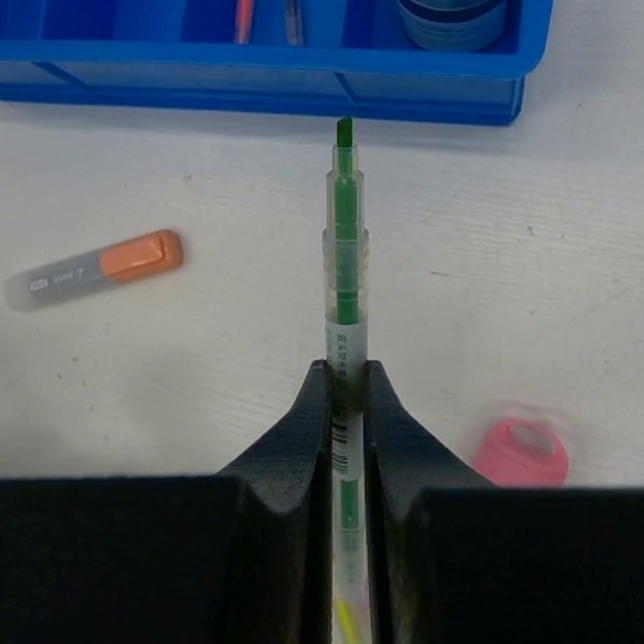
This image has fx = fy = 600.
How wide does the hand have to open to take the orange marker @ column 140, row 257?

2.3 centimetres

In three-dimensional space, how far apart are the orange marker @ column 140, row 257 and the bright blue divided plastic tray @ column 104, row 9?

15.3 centimetres

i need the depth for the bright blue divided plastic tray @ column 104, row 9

35.7 centimetres

